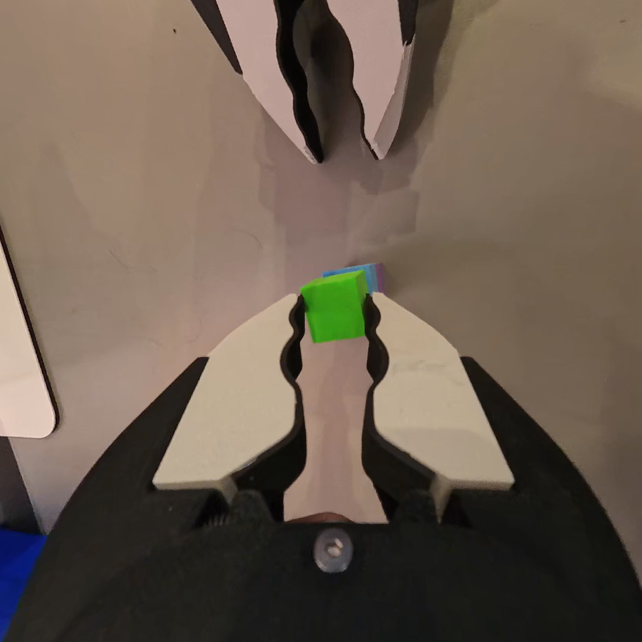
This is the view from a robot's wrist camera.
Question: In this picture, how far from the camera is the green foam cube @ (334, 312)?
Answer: Around 13.8 cm.

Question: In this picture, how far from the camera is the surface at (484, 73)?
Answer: Around 16.7 cm.

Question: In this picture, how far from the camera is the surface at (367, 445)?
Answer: Around 7.2 cm.

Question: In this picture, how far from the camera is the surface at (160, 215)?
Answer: Around 23.8 cm.

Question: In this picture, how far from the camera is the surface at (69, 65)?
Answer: Around 23.0 cm.

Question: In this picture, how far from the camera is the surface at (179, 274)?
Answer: Around 24.5 cm.

